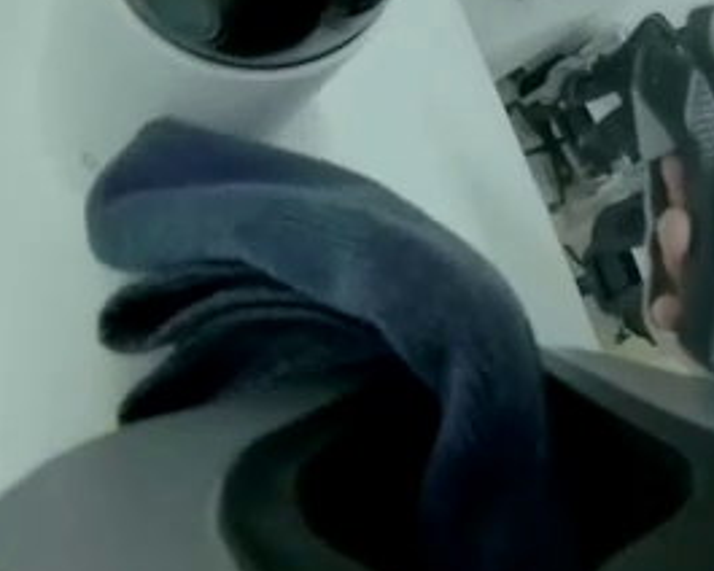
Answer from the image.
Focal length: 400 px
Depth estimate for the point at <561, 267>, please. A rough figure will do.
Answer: It's 27 cm away.
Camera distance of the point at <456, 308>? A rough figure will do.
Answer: Maybe 8 cm.
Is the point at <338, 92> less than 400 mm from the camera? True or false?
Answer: True.
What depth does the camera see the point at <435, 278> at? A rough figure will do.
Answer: The camera is 9 cm from the point at <435, 278>.
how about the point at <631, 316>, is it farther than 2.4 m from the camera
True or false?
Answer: False.
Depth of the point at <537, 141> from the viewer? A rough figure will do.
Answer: It's roughly 182 cm from the lens.
